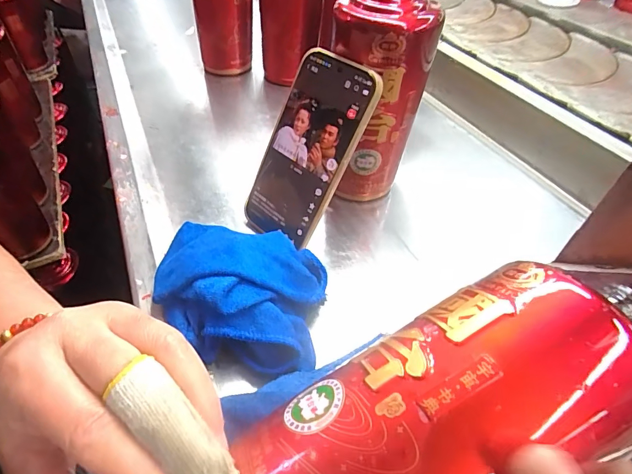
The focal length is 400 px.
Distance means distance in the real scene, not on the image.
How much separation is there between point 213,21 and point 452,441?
2.142ft

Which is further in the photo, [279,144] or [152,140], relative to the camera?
[152,140]

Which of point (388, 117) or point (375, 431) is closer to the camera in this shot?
point (375, 431)

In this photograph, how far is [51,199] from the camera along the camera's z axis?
0.61 metres

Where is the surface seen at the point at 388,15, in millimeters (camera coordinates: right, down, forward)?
(50, -160, 295)

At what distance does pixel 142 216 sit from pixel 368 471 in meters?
0.31

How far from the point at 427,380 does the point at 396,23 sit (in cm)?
24.6

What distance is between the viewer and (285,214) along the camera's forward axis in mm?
350

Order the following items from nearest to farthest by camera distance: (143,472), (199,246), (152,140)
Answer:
(143,472) < (199,246) < (152,140)

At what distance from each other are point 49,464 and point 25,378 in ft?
0.15

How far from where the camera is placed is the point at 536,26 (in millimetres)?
624

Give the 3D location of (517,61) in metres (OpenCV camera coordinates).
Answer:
(0.266, -0.235, 0.567)

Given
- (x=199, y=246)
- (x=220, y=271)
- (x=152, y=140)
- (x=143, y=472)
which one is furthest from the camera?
(x=152, y=140)

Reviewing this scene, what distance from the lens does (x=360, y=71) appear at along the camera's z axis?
300 millimetres

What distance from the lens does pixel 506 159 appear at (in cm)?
47.3

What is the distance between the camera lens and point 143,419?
0.458ft

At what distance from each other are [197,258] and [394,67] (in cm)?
20.6

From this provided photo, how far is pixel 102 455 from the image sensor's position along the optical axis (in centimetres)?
13.4

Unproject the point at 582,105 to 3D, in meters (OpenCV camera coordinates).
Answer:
(0.296, -0.147, 0.483)

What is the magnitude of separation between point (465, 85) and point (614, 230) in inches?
16.24

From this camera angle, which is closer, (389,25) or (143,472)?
(143,472)

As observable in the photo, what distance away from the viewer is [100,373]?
0.14 metres

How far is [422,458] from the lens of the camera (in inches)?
5.62
